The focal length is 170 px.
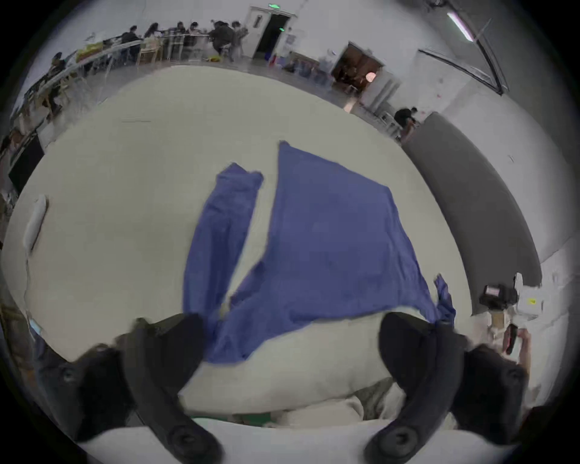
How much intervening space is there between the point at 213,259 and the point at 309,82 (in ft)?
18.881

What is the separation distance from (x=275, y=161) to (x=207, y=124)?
0.224 meters

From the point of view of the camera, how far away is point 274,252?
27.8cm

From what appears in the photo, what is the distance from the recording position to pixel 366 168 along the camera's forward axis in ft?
1.891

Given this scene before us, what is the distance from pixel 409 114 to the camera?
3346 mm

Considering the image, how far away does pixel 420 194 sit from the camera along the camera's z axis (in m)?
0.749

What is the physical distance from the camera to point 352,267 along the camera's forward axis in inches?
13.00

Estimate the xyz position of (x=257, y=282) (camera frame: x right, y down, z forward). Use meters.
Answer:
(-0.049, 0.075, 0.247)

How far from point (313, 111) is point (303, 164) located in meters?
0.513

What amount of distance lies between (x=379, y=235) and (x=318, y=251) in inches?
8.27

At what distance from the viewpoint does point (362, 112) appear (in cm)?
399.0

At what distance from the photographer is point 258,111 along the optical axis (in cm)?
49.5

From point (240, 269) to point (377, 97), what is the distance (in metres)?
6.964

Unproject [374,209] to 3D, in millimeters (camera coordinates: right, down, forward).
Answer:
(241, -67, 452)

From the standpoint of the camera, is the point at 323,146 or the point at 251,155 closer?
the point at 251,155

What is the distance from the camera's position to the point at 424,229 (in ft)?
1.888

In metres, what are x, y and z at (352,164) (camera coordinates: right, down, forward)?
(0.217, -0.236, 0.542)

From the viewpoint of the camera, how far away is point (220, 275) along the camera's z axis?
231 millimetres

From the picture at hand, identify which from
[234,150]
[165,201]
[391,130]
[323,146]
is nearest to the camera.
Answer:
[165,201]

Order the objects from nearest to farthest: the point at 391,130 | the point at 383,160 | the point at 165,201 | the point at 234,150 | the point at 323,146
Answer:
the point at 165,201 < the point at 234,150 < the point at 323,146 < the point at 383,160 < the point at 391,130

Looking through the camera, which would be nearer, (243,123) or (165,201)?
(165,201)

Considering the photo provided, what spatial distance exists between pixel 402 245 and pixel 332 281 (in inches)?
10.98

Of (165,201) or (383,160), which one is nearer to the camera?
(165,201)
